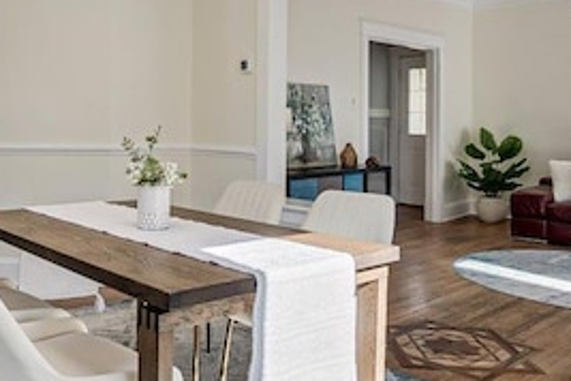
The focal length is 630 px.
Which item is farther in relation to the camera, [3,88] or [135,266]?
[3,88]

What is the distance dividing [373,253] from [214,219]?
32.7 inches

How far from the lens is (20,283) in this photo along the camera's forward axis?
4.02 m

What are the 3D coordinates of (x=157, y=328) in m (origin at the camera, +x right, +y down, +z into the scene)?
(-0.32, 0.34, 1.57)

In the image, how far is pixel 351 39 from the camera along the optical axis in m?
6.55

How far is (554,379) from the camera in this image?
3.24m

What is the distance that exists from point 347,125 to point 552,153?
2.59 metres

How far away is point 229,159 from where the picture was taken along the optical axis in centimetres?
458

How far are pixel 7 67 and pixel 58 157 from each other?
0.73 meters

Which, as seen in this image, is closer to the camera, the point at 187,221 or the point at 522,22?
the point at 187,221

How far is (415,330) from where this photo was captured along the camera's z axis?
3828 mm

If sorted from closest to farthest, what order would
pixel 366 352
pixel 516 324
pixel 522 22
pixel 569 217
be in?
pixel 366 352
pixel 516 324
pixel 569 217
pixel 522 22

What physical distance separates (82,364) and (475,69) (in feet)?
24.2

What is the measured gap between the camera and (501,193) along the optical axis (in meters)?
7.92

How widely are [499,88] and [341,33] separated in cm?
261

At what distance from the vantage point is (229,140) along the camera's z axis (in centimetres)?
456

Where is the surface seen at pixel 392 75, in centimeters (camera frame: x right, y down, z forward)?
(146, -164, 905)

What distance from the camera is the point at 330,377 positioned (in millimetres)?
1907

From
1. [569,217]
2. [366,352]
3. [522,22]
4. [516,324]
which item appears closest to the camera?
[366,352]

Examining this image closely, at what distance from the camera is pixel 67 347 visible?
1942 mm

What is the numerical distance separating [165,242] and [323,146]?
429 centimetres

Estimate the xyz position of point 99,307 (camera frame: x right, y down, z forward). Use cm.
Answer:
(-90, 55, 299)

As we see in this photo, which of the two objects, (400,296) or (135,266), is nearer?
(135,266)
